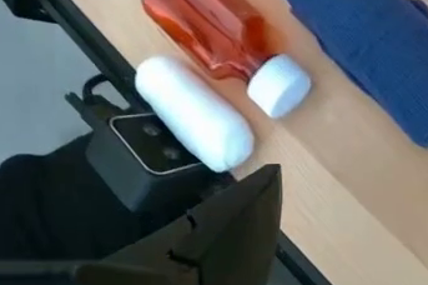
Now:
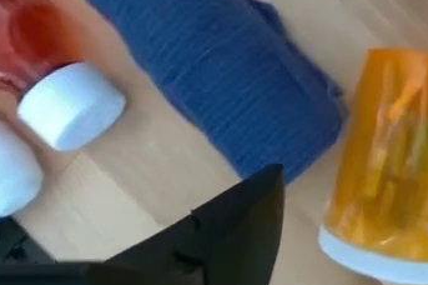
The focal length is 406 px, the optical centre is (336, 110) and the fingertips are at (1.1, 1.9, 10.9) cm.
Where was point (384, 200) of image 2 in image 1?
out of view
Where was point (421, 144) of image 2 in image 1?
out of view
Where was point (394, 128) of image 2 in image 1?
out of view
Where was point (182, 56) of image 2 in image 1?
[363, 38]
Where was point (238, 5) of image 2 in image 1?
[401, 0]
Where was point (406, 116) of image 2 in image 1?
out of view
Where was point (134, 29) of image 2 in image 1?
[327, 22]
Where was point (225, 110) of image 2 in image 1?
[394, 75]
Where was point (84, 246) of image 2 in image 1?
[286, 189]
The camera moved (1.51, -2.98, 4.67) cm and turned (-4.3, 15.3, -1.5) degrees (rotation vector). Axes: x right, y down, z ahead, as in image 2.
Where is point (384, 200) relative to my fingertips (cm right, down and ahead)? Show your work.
Same point in image 1: out of view, so can't triangulate
Depth by eye ≈ 13.3 cm
Right of the camera = (x − centre x) × depth ÷ focal length = (384 − 336) × 13.3 ÷ 406 = 1.6 cm
Down from the camera = (y − centre y) × depth ÷ focal length = (200 − 110) × 13.3 ÷ 406 = 2.9 cm
From the fingertips = (right, down, depth) − fingertips = (1.6, 2.9, 13.3) − (1.1, 1.9, 10.9) = (0.5, 1.0, 2.4) cm
If I closed now, would that point be between the fingertips? no
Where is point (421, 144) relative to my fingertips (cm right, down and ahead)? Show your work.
Same point in image 1: out of view, so can't triangulate
Depth by eye ≈ 13.2 cm
Right of the camera = (x − centre x) × depth ÷ focal length = (421 − 336) × 13.2 ÷ 406 = 2.8 cm
Down from the camera = (y − centre y) × depth ÷ focal length = (144 − 110) × 13.2 ÷ 406 = 1.1 cm
From the fingertips = (right, down, depth) − fingertips = (2.8, 1.1, 13.2) − (1.1, 1.9, 10.9) = (1.7, -0.8, 2.3) cm
If I closed now, would that point be between the fingertips? no
